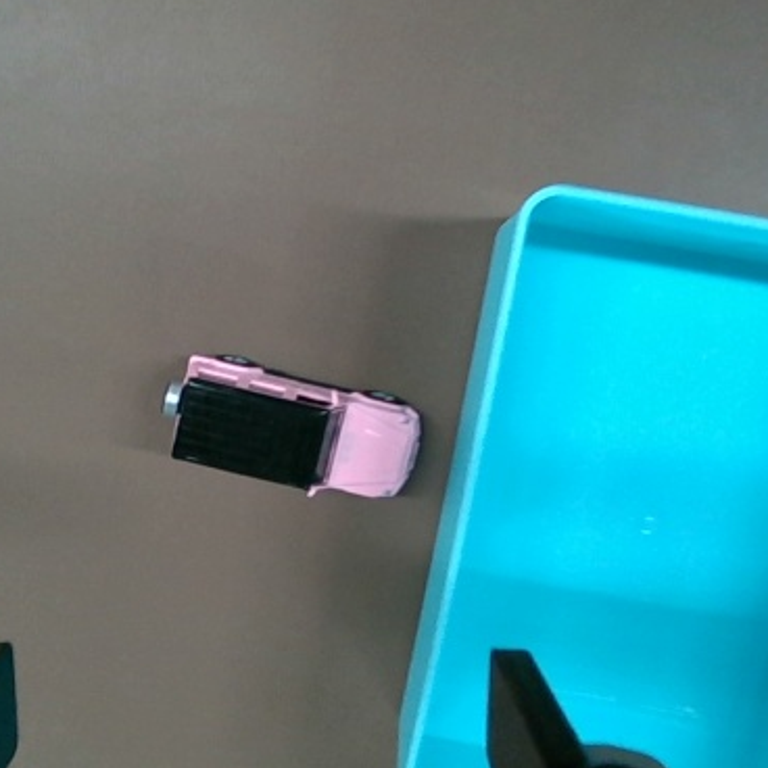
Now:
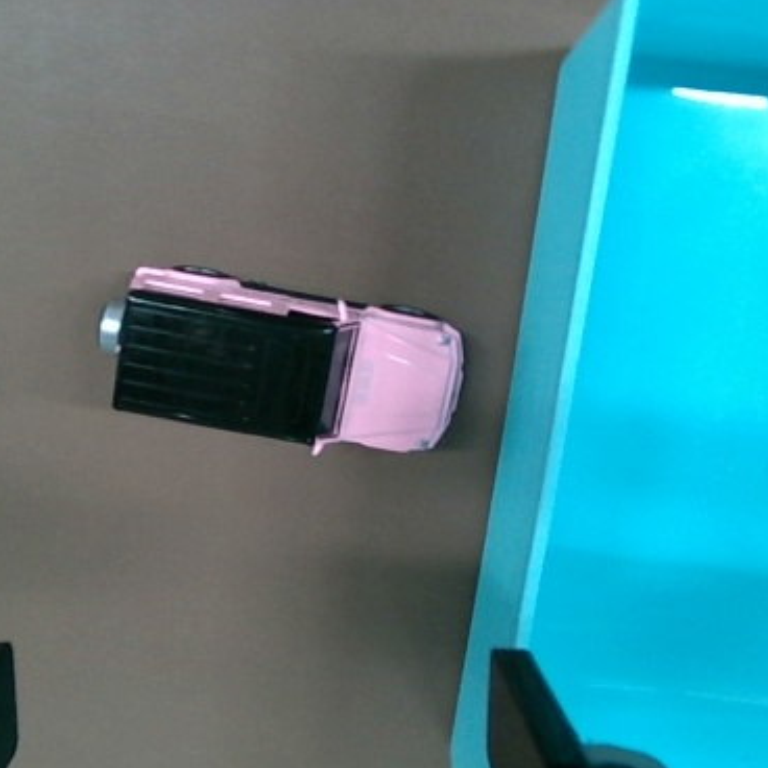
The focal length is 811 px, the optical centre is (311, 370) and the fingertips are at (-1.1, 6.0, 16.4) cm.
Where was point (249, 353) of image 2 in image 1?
[268, 425]
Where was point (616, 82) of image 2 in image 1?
[512, 270]
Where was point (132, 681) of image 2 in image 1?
[157, 655]
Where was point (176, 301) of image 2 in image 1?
[221, 387]
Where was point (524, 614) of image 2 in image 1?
[440, 624]
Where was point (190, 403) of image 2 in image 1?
[226, 457]
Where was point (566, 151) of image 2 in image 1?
[493, 296]
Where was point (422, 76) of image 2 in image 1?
[400, 231]
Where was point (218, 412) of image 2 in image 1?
[244, 464]
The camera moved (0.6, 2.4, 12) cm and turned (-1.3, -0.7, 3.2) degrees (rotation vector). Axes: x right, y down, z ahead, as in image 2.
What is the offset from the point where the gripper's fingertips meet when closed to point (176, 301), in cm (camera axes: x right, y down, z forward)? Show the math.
Same point in image 1: (221, 387)
Lens distortion: small
Corrected for the turn = (221, 387) rotated by (1.3, 0.7, -3.2) degrees = (232, 373)
Parallax in y = 373 - 301 = 72 px
Pixels from centre = 373 - 370 = 3 px
Depth = (focal length · move down - pixels from centre · move ahead) / parallax = (811 · 2.4 - 3 · 12) / 72 = (1946.4 - 36) / 72 = 1910.4 / 72 = 26.5 cm
Right of the camera = (x - centre x) · depth / focal length = (176 - 311) · 26.5 / 811 = -4.4 cm
Down from the camera = (y - centre y) · depth / focal length = (301 - 370) · 26.5 / 811 = -2.3 cm
From the fingertips = (right, down, depth) - fingertips = (-4.4, -2.3, 26.5) - (-1.1, 6.0, 16.4) = (-3.3, -8.3, 10.1) cm
Between the fingers? no
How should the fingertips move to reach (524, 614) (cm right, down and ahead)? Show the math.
Same point in image 1: (440, 624)
Lens distortion: small
Corrected for the turn = (440, 624) rotated by (1.3, 0.7, -3.2) degrees = (463, 597)
Parallax in x = 463 - 524 = -61 px
Pixels from centre = 463 - 311 = 152 px
Depth = (focal length · move right - pixels from centre · move ahead) / parallax = (811 · 0.6 - 152 · 12) / (-61) = (486.6 - 1824) / (-61) = -1337.4 / (-61) = 21.9 cm
Right of the camera = (x - centre x) · depth / focal length = (524 - 311) · 21.9 / 811 = 5.8 cm
Down from the camera = (y - centre y) · depth / focal length = (614 - 370) · 21.9 / 811 = 6.6 cm
From the fingertips = (right, down, depth) - fingertips = (5.8, 6.6, 21.9) - (-1.1, 6.0, 16.4) = (6.9, 0.6, 5.5) cm
Between the fingers? no
